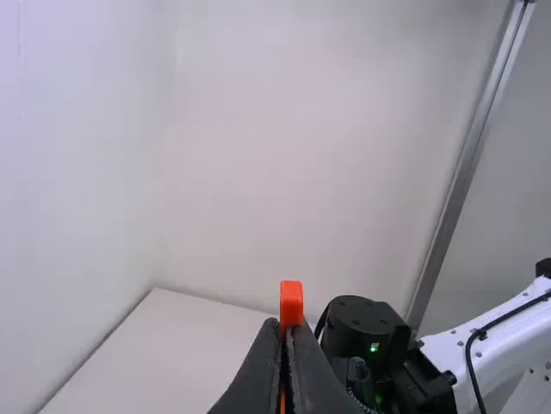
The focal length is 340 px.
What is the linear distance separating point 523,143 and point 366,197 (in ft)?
1.315

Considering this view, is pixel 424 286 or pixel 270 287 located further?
pixel 270 287

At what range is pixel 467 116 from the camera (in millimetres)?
836

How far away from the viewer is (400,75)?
0.828 metres

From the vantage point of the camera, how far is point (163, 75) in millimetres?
849

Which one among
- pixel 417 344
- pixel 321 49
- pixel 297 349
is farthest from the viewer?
pixel 321 49

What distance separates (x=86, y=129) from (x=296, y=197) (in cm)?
52.8

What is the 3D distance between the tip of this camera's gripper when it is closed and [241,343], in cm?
85.0

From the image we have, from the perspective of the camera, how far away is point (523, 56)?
2.537 feet

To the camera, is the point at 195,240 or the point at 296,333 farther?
the point at 195,240

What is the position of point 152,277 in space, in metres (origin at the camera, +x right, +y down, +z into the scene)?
(-0.403, 0.207, 1.036)

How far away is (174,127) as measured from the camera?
36.14 inches

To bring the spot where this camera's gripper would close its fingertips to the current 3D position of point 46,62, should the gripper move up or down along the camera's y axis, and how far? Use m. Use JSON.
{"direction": "up", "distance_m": 0.252}

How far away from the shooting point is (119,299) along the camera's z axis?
851mm

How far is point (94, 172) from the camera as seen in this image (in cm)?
64.9

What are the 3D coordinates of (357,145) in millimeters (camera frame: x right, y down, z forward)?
(196, -170, 882)

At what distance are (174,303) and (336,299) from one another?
2.608ft

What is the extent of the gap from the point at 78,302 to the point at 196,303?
380mm

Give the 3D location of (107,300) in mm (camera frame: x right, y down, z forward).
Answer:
(-417, 214, 792)

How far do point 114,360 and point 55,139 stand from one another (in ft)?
1.608

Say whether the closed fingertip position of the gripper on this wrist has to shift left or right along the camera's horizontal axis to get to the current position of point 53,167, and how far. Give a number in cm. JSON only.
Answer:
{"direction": "left", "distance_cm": 37.2}

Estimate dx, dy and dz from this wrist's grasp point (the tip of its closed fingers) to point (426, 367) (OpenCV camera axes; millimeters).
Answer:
(141, 121, 234)

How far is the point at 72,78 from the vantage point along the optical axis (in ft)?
1.789

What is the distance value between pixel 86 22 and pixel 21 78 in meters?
0.166

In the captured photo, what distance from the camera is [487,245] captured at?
2.963 feet

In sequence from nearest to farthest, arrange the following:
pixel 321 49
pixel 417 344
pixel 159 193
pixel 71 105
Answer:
pixel 417 344
pixel 71 105
pixel 321 49
pixel 159 193

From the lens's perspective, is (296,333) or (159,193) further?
(159,193)
